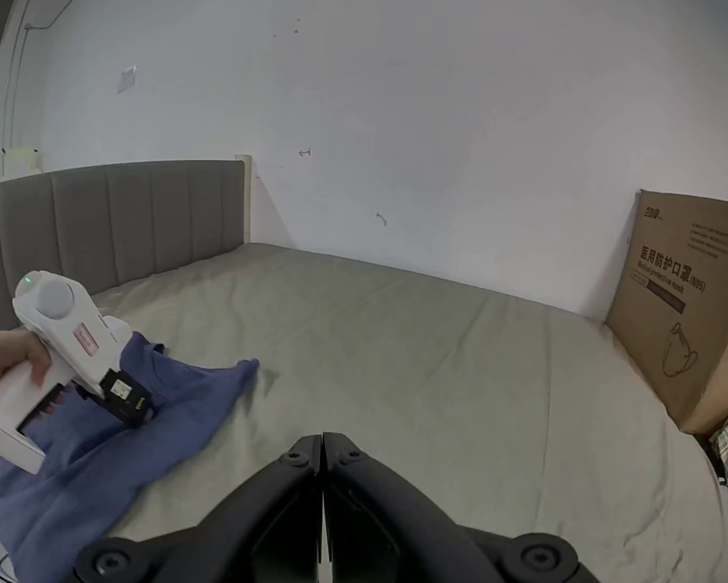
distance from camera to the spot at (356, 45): 892 mm.
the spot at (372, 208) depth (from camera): 1087 mm.
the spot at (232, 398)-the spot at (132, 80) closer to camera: The spot at (232, 398).
